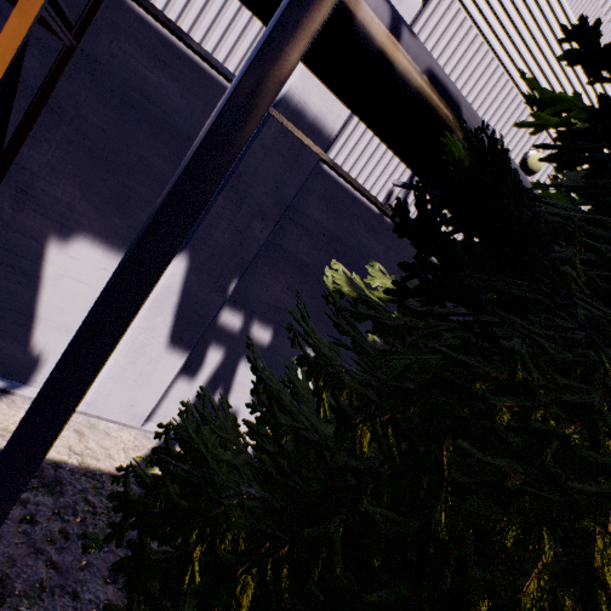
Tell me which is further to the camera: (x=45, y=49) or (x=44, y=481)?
(x=44, y=481)

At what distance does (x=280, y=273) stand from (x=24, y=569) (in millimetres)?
4472

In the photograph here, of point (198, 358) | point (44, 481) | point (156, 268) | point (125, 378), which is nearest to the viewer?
point (156, 268)

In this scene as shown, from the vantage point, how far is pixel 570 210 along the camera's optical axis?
2871 millimetres

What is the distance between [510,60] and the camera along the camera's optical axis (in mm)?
6247

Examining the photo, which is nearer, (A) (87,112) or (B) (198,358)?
(A) (87,112)

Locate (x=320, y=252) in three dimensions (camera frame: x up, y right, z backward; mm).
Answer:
(883, 241, -6353)

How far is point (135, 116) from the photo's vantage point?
4.60 meters

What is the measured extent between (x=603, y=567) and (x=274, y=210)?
4.82 metres

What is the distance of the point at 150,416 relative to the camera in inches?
251

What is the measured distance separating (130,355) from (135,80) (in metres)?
3.64

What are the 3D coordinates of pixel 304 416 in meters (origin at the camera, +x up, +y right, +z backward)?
(-0.83, -0.01, -2.98)

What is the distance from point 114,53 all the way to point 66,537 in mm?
5310

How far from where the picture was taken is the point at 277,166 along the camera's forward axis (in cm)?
530

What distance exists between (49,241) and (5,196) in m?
0.67

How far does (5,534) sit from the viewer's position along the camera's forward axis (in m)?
3.78

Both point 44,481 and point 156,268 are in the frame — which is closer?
point 156,268

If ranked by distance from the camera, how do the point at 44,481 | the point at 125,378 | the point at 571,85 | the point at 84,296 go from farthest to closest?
the point at 571,85 > the point at 125,378 > the point at 84,296 > the point at 44,481

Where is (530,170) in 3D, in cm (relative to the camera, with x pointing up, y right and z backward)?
(251, 415, -713)

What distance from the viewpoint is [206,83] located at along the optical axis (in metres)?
4.74

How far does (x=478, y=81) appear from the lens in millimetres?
6183

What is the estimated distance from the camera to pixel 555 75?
22.0 ft

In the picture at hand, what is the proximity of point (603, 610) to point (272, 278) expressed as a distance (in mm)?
5069
